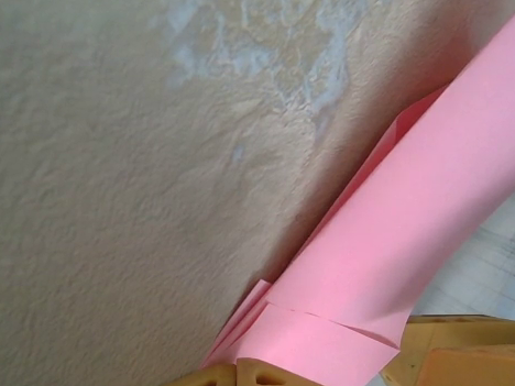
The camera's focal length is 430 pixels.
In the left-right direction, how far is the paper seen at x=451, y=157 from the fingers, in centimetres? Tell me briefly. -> Roughly 5.8 centimeters to the right for the paper.
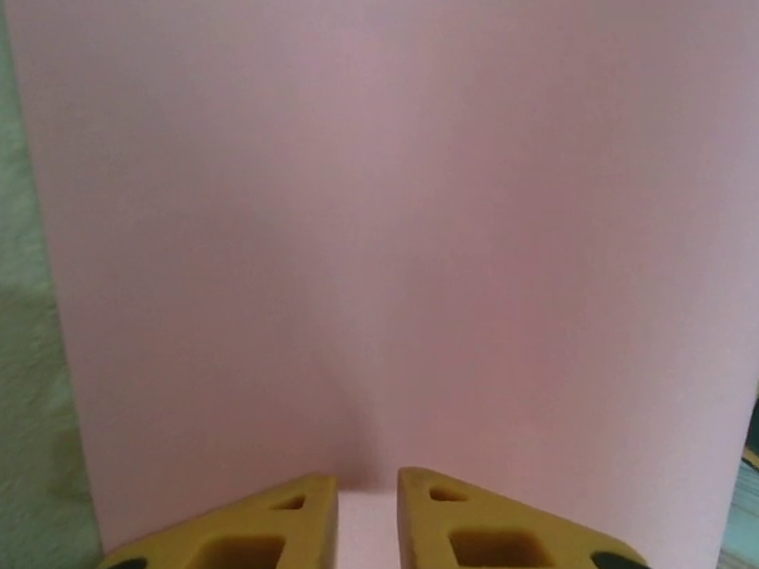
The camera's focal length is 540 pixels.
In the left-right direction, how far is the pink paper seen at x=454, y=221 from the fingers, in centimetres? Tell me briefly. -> Roughly 1.5 centimeters to the right for the pink paper.
